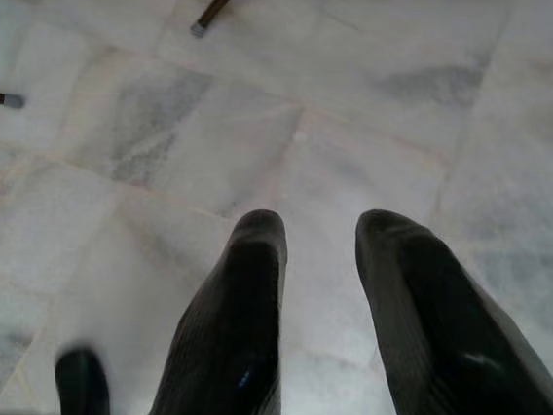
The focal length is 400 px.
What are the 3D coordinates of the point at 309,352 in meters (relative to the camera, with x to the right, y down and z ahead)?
(0.052, 0.232, 0.638)

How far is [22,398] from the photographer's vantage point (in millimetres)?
633

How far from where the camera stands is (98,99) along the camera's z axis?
746 mm

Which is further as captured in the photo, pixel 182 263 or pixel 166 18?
pixel 166 18

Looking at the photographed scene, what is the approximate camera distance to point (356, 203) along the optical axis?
2.248ft

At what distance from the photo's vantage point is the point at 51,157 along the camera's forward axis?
717 millimetres

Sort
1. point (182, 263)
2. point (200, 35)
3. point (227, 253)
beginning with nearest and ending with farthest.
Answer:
point (227, 253)
point (182, 263)
point (200, 35)

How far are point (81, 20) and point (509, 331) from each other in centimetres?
97.3

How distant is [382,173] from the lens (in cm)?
69.5

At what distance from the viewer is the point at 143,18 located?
0.801m

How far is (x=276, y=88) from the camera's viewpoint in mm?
739

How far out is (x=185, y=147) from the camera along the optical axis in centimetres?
71.2

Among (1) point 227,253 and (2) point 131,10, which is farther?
(2) point 131,10

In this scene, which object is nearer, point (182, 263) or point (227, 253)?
point (227, 253)

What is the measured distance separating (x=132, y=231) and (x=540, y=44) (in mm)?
882

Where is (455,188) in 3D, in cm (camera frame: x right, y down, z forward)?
(31.0, -3.3, 68.8)

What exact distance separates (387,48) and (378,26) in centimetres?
5.6

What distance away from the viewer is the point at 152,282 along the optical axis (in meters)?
0.664

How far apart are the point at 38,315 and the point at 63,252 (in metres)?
0.110

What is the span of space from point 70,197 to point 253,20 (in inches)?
19.42

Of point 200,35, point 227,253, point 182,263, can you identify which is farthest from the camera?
point 200,35

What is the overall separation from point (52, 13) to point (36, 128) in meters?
0.285

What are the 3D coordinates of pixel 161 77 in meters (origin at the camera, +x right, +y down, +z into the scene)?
(-0.225, -0.253, 0.752)
